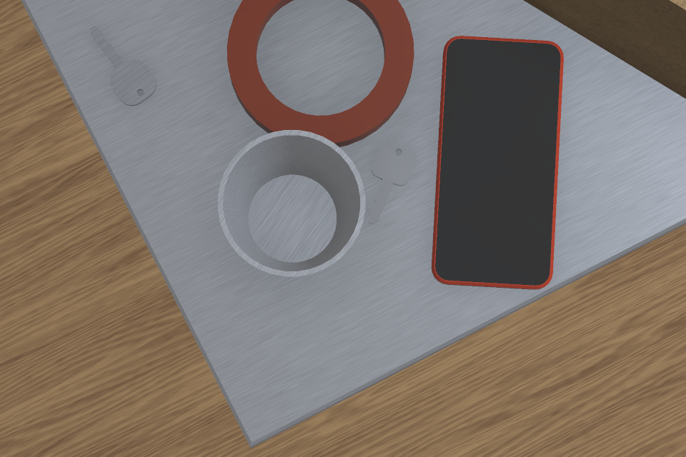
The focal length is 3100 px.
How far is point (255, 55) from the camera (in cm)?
181.5
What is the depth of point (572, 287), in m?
2.56
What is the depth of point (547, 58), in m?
1.83
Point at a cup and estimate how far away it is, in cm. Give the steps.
Location: (291, 203)
Edge pixels: (218, 203), (364, 203)
Size in pixels = 364 - 218 = 146 px
Actual size: about 8.2 cm
Depth = focal length * actual size / size in pixels = 3100 * 8.2 / 146 = 174.1 cm
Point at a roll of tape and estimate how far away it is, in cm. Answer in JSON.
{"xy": [324, 126], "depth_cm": 181.1}
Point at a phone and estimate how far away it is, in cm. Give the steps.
Location: (497, 163)
Edge pixels: (491, 286), (504, 39)
Size in pixels = sqrt((504 - 491)^2 + (286 - 39)^2) = 247 px
Actual size: about 14.7 cm
Depth = focal length * actual size / size in pixels = 3100 * 14.7 / 247 = 184.5 cm
